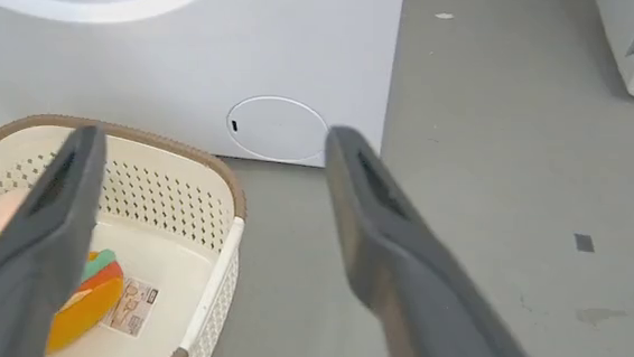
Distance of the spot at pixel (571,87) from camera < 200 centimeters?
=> yep
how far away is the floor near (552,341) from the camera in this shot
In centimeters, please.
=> 58.9
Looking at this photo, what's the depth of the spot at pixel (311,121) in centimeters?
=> 59.9
